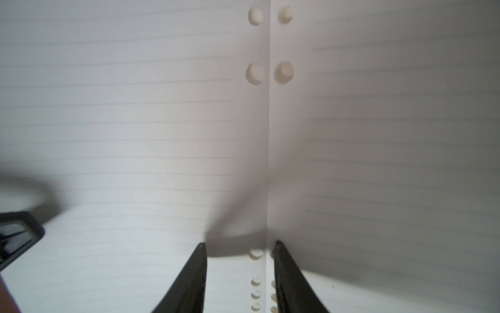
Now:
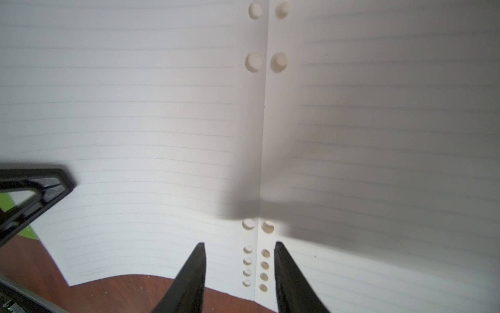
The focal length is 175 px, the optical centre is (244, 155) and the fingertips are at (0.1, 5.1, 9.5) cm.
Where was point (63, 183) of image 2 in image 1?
[30, 228]
